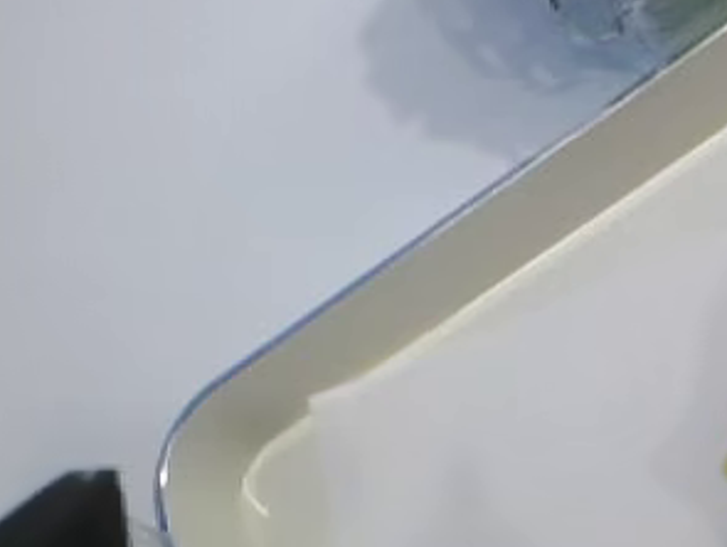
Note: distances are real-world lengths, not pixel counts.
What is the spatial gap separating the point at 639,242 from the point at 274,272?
0.398 ft

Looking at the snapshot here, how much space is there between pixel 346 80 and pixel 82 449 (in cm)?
14.8

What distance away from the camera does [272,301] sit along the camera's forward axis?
378mm

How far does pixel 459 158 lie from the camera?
0.37m

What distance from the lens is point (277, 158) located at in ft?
1.34

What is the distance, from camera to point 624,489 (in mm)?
286

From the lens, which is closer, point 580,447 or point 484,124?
point 580,447

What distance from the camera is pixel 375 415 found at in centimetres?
33.4

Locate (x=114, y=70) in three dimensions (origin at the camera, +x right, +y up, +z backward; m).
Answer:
(-0.095, 0.078, -0.476)

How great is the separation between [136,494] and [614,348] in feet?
0.51

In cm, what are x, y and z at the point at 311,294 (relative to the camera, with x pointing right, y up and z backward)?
(-1.6, -0.6, -37.1)

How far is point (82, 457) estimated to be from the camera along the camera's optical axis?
0.39 m

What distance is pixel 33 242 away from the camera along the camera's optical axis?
0.45 metres

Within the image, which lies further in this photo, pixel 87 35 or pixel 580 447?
pixel 87 35

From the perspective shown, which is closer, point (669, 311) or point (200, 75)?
point (669, 311)

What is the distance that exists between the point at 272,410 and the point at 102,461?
71 mm

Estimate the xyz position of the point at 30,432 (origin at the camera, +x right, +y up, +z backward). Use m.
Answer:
(-0.109, -0.053, -0.405)

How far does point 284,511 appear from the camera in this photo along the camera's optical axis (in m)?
0.34

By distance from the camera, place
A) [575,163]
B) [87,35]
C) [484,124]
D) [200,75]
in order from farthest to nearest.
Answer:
[87,35]
[200,75]
[484,124]
[575,163]

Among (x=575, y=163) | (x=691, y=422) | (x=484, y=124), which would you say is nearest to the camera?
(x=691, y=422)

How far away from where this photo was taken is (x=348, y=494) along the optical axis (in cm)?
32.6

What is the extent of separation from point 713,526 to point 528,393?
62 millimetres

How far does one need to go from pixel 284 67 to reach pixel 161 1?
82 millimetres
